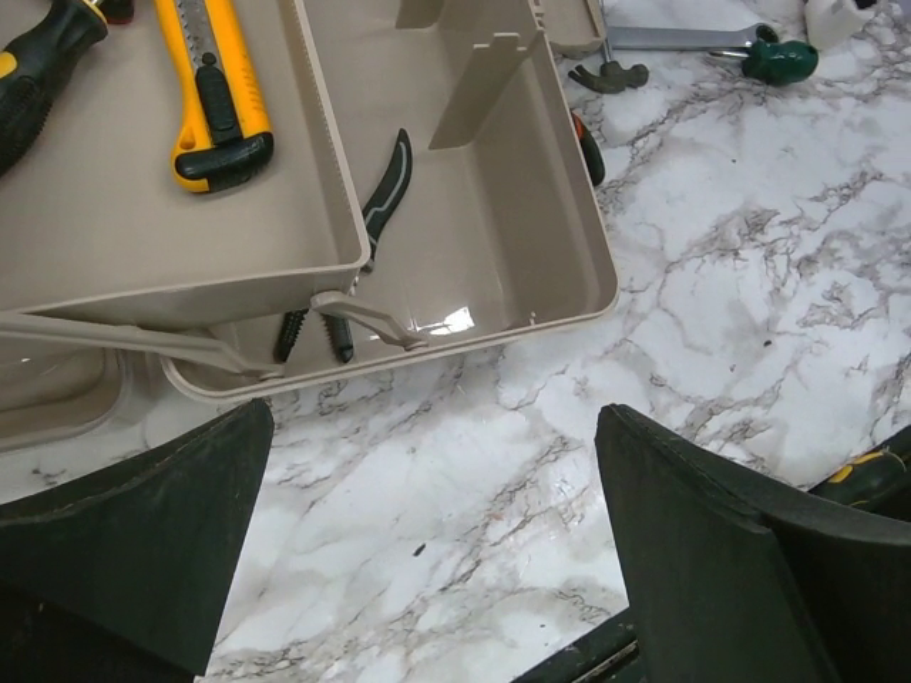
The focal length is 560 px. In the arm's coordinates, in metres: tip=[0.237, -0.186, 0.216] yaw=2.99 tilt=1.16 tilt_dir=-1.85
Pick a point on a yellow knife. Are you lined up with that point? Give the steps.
Yellow knife: pixel (214, 86)
Going straight down, the gripper lands at: (360, 464)
Error right in the image: about -0.077 m
Error up in the image: about 0.132 m
Image right, in the arm's axes = (cos(yaw), sin(yaw)) = (cos(2.99), sin(2.99)) = (-0.989, 0.151)
Image up, in the arm's axes = (-sin(yaw), cos(yaw)) = (-0.151, -0.989)
Move = error right * image right + error up * image up = -0.077 * (-0.989, 0.151) + 0.132 * (-0.151, -0.989) = (0.056, -0.142) m
New position = tip + move = (0.237, -0.186) + (0.056, -0.142) = (0.293, -0.328) m
Length of the move = sqrt(0.056^2 + (-0.142)^2) = 0.153 m
Lined up (within 0.02 m)? 0.153 >= 0.02, so no
